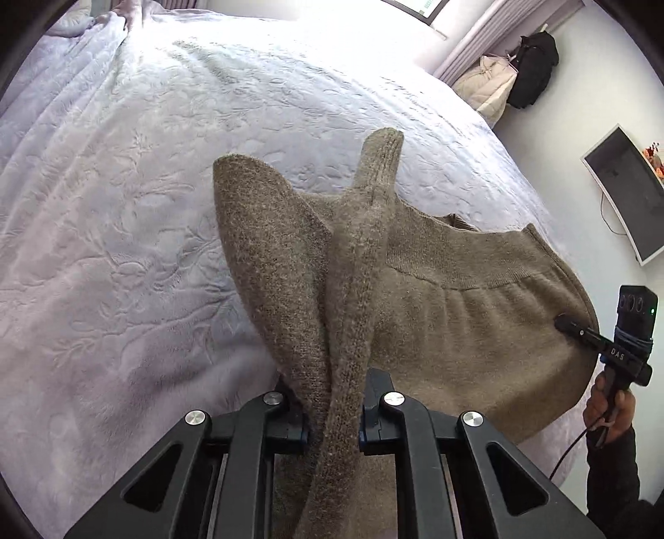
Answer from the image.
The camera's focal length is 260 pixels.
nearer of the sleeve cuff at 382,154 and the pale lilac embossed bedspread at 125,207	the sleeve cuff
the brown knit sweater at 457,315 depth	0.197 meters
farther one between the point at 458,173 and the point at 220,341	the point at 458,173
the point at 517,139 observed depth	1.223 meters
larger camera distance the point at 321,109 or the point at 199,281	the point at 321,109
